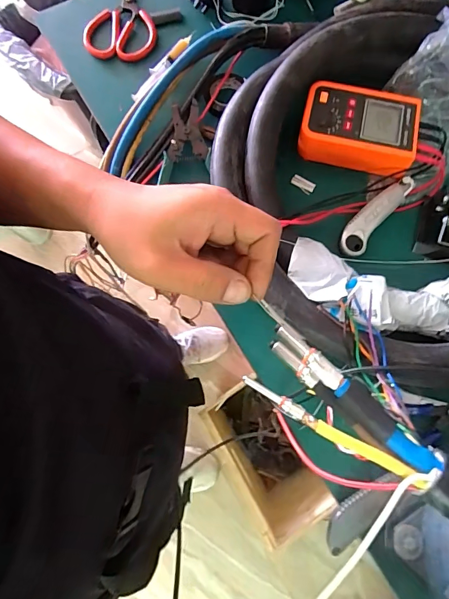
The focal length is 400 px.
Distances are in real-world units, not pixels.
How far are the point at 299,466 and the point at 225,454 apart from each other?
22.4cm

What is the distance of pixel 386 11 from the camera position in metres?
0.508

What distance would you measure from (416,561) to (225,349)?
0.959 metres

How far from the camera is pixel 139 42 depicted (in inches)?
25.27

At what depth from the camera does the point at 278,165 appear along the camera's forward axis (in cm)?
55.8

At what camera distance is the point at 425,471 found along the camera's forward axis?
1.083ft

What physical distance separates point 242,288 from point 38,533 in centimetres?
18.2

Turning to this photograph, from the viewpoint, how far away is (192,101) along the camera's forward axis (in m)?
0.552

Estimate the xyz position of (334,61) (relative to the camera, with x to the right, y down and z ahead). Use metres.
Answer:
(0.154, -0.333, 0.501)

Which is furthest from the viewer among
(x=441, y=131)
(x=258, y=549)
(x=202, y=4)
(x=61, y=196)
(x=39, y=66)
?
(x=258, y=549)

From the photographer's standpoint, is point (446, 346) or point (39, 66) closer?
point (446, 346)

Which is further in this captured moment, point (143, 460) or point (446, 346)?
point (446, 346)

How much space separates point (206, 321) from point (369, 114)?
0.966 meters

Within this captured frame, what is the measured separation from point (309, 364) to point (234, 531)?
1092 mm

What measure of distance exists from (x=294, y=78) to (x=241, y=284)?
1.165 feet

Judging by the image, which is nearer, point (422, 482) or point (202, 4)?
point (422, 482)

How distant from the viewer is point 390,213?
0.530m

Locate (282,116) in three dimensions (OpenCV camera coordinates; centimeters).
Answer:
(7.5, -23.5, 47.5)

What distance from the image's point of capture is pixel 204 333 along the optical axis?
4.358 ft

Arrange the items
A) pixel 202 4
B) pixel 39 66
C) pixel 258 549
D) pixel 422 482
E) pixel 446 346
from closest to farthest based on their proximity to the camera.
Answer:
pixel 422 482
pixel 446 346
pixel 202 4
pixel 39 66
pixel 258 549

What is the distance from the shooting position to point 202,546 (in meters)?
1.277

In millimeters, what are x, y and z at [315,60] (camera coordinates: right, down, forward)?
(122, -321, 485)

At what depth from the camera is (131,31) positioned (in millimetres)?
649
